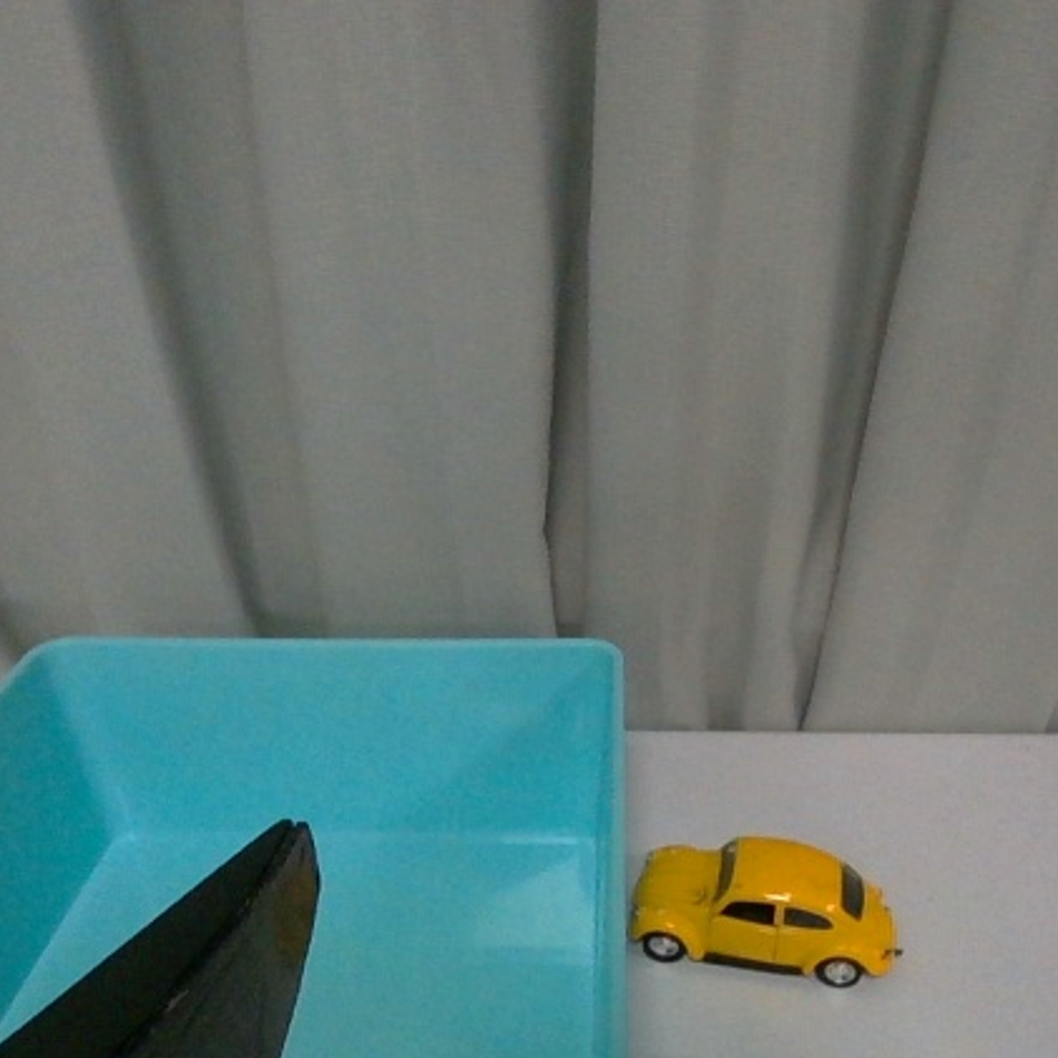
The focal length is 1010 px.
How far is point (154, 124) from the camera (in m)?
0.379
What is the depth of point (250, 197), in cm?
39.3
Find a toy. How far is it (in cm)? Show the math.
Position in the image: (757, 903)
Edges: (759, 968), (778, 839)
Span in the image = √((778 - 759)² + (968 - 839)²) = 130 px
Physical span ≈ 5.1 cm
Depth = focal length · physical span / span in the image = 1010 · 5.1 / 130 = 39.6 cm
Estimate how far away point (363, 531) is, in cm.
45.5
